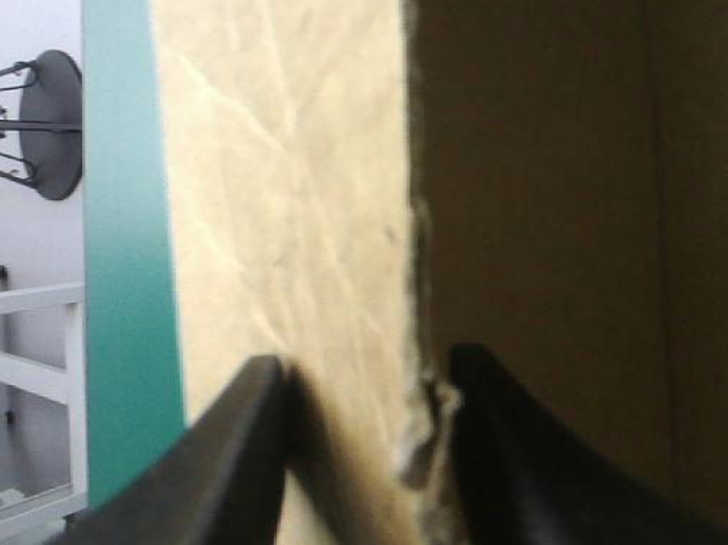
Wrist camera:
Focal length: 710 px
- Is the spot at column 41, row 38 nearer to the camera than the spot at column 235, row 528, or the other way round?
- the spot at column 235, row 528
- How far is the spot at column 64, row 111 from me, looking through this camera?
- 2529 millimetres
- What's the distance from my viewpoint to the spot at column 153, row 516?
- 74 millimetres
